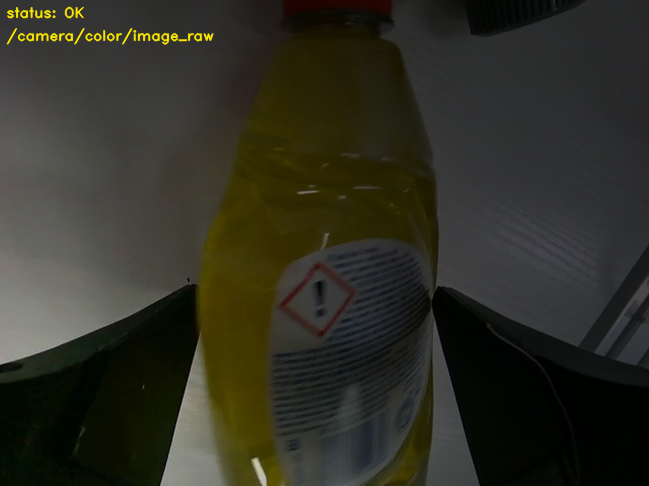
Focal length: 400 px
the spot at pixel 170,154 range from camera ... 13.3 centimetres.
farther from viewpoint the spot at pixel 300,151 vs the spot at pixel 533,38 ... The spot at pixel 533,38.
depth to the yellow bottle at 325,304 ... 10.3 centimetres.
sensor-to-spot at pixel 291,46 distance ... 10.9 centimetres.
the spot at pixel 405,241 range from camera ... 11.2 centimetres.
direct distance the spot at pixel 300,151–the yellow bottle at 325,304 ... 4.0 centimetres.
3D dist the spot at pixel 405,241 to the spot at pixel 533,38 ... 10.5 centimetres.
